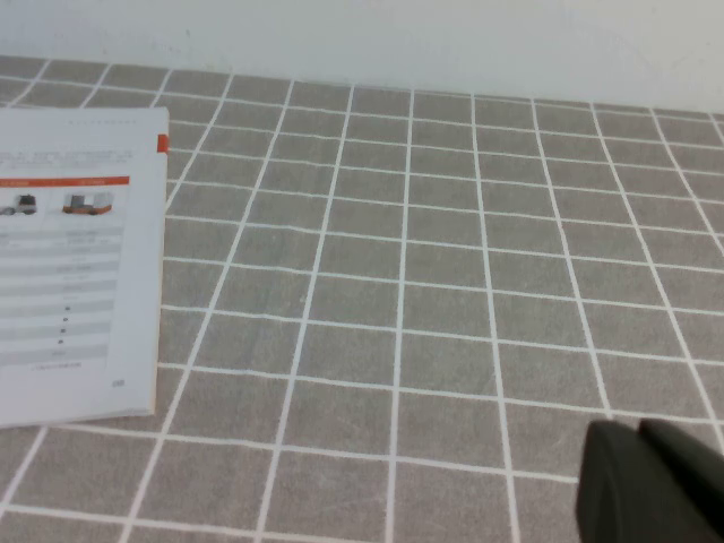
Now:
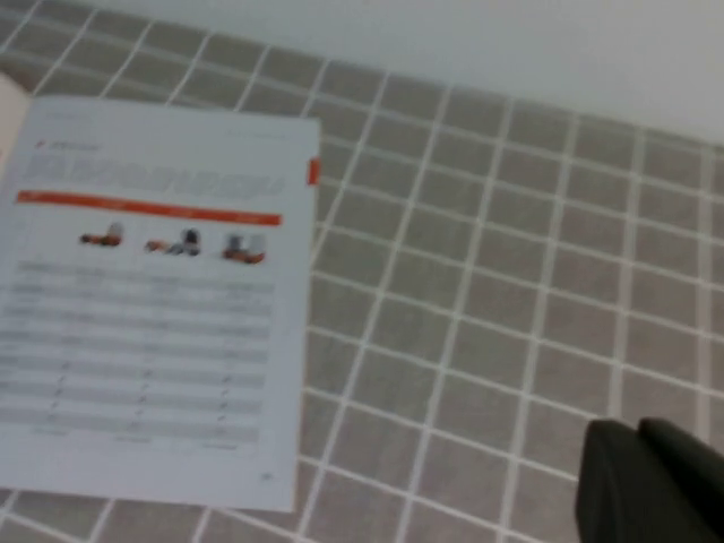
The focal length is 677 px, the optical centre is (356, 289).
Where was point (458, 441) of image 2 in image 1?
[338, 328]
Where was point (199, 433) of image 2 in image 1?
[36, 357]
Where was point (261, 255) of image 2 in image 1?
[108, 207]
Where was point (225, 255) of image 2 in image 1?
[66, 210]
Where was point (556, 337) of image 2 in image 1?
[425, 238]
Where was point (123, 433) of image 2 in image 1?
out of view
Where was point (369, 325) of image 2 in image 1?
[231, 249]
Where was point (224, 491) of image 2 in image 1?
[67, 405]
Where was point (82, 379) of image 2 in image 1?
out of view
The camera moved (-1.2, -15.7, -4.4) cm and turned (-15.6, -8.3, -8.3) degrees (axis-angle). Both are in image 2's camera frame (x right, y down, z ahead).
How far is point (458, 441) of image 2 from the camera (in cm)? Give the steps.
Match in image 1: (338, 328)
Lens distortion: small
Corrected for the turn = (338, 328) rotated by (15.6, 8.3, 8.3) degrees = (445, 146)
Disparity in y = 146 - 441 = -295 px
Pixels from centre = 146 - 289 = -143 px
Depth = (focal length × move down - pixels from centre × move ahead) / disparity = (677 × (-15.7) - (-143) × (-4.4)) / (-295) = (-10628.9 - 629.2) / (-295) = -11258.1 / (-295) = 38.2 cm
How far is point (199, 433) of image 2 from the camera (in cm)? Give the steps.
Match in image 1: (36, 357)
Lens distortion: small
Corrected for the turn = (36, 357) rotated by (15.6, 8.3, 8.3) degrees = (152, 134)
Disparity in y = 134 - 433 = -299 px
Pixels from centre = 134 - 289 = -155 px
Depth = (focal length × move down - pixels from centre × move ahead) / disparity = (677 × (-15.7) - (-155) × (-4.4)) / (-299) = (-10628.9 - 682) / (-299) = -11310.9 / (-299) = 37.8 cm
